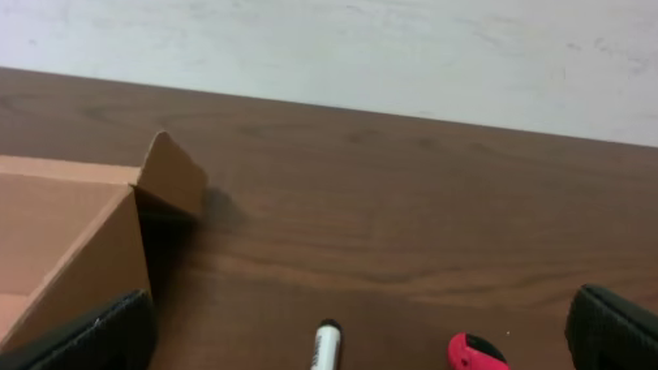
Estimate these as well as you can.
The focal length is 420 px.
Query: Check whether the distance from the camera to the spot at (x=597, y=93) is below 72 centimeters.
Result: yes
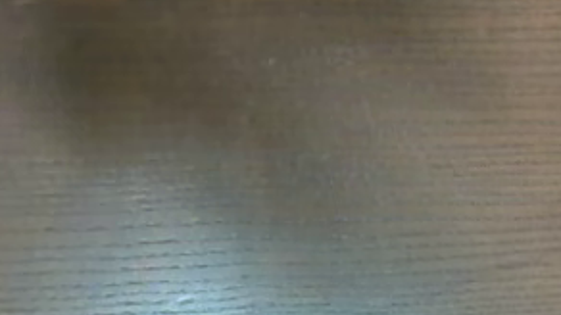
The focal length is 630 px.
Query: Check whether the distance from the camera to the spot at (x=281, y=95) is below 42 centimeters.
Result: yes
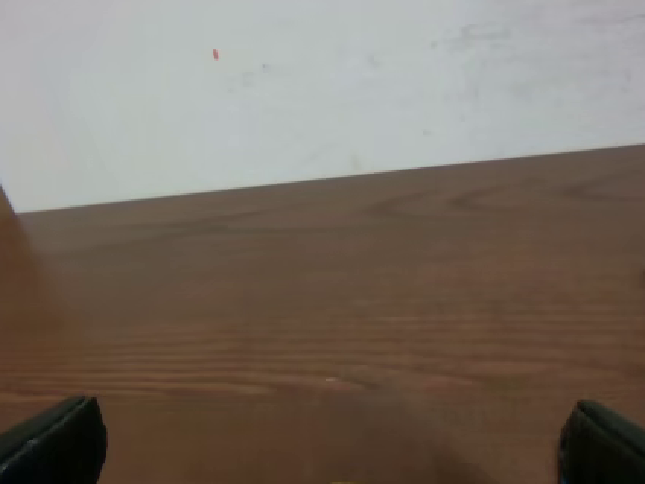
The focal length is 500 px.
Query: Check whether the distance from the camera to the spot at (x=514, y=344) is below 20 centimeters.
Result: no
